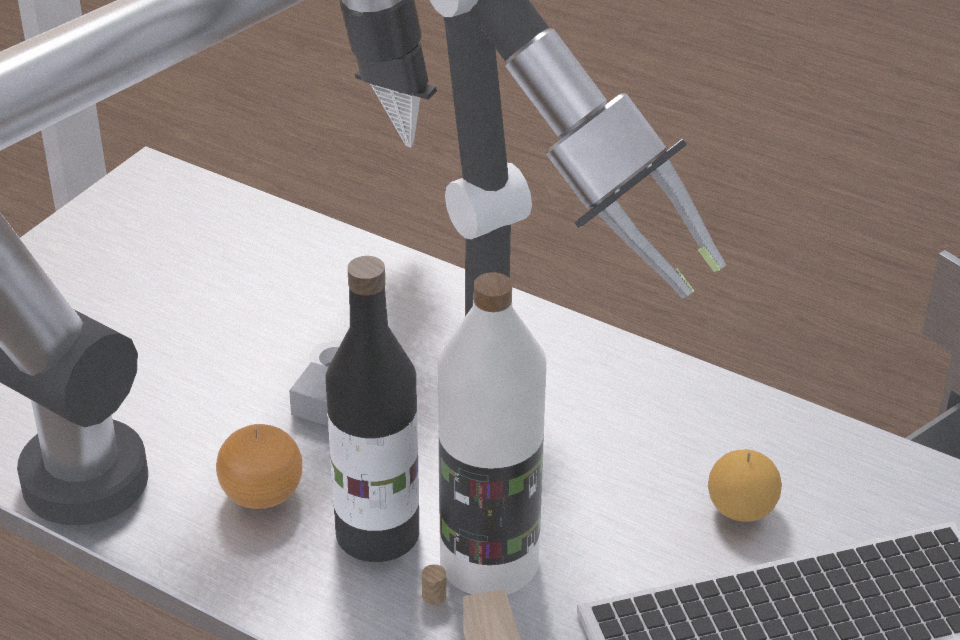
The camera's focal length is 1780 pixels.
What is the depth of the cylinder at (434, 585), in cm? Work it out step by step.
Real size ≈ 3.5 cm
Edges: (434, 564), (434, 604)
Size in pixels = 604 − 564 = 40 px
Distance = focal length × real size / size in pixels = 1780 × 3.5 / 40 = 155.8 cm
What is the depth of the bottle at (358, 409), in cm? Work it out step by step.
Real size ≈ 7.4 cm
Edges: (327, 411), (416, 406)
Size in pixels = √((416 − 327)² + (411 − 406)²) = 89 px
Distance = focal length × real size / size in pixels = 1780 × 7.4 / 89 = 148.0 cm
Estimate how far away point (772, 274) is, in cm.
310.8
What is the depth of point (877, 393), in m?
2.869
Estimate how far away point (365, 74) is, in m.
1.839
